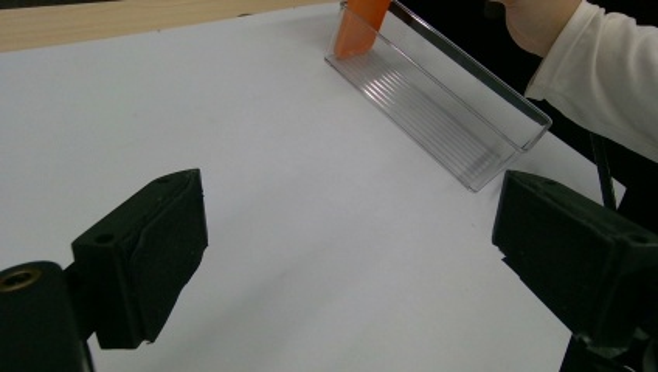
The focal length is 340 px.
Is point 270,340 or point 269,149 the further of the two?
point 269,149

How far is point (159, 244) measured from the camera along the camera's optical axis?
7.0cm

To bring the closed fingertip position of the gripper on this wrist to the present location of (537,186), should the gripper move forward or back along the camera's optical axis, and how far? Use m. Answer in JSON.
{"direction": "back", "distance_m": 0.030}

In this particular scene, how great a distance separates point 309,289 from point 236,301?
0.052 metres

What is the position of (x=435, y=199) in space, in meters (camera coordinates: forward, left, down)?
(0.347, -0.109, 0.013)

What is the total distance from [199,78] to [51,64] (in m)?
0.122

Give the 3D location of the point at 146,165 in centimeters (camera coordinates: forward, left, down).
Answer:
(26.7, 14.5, -1.7)

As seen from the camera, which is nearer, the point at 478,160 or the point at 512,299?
the point at 512,299

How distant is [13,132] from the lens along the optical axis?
0.248 metres

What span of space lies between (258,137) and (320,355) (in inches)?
7.78

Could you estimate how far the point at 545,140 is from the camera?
49.3 cm

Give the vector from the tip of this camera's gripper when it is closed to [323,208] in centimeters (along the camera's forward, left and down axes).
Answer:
(18.4, 1.5, 1.7)

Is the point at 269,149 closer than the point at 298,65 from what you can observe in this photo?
Yes

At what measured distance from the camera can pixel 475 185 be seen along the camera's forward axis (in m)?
0.376

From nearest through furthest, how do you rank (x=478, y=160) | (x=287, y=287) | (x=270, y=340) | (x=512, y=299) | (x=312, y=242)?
1. (x=270, y=340)
2. (x=287, y=287)
3. (x=312, y=242)
4. (x=512, y=299)
5. (x=478, y=160)

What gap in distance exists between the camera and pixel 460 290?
289 mm

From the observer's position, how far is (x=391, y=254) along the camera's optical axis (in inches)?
11.36

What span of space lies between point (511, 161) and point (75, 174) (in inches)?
14.72

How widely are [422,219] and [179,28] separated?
1.121 ft

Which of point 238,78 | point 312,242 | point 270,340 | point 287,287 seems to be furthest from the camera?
point 238,78

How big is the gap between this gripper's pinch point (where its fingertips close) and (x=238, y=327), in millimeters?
154

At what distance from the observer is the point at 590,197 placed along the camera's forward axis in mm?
440

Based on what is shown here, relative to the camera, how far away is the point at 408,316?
259 mm

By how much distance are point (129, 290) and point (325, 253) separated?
0.699 ft

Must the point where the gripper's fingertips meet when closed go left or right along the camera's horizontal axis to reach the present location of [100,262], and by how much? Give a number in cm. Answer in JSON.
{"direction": "left", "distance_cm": 5.0}

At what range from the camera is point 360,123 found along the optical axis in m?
0.382

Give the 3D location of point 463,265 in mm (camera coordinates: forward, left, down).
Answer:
(306, -122, 72)
